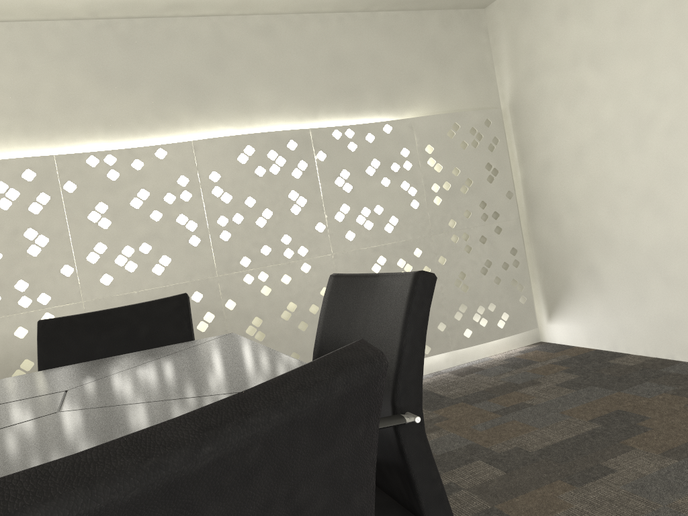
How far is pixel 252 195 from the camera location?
291 cm

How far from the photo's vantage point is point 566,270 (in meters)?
3.30

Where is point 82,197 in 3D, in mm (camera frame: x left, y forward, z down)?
(1156, 2632, -266)

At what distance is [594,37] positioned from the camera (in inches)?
112

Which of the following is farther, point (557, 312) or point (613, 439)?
point (557, 312)

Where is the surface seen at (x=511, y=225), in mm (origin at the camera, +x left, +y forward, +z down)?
(-979, 3481, -190)

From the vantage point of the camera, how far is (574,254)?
3.22 meters

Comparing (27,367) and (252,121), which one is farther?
(252,121)

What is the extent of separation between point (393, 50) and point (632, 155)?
1371mm

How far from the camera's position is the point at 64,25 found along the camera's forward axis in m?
2.69

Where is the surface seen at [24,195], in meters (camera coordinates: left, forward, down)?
(1.36, 2.54, -0.26)

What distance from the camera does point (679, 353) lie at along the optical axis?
8.95 ft

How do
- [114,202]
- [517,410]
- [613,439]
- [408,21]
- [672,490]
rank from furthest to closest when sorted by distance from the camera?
[408,21]
[114,202]
[517,410]
[613,439]
[672,490]

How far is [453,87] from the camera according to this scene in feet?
11.3

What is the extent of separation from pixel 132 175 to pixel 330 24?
1320 mm

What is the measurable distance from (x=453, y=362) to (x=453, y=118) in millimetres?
1372

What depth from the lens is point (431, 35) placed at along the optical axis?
340cm

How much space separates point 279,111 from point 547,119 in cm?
144

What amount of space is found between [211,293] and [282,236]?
0.45m

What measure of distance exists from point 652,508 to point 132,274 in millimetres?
2164

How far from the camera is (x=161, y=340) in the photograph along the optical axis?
5.38ft

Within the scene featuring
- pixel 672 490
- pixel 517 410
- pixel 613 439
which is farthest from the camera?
pixel 517 410

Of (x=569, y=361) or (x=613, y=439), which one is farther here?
(x=569, y=361)
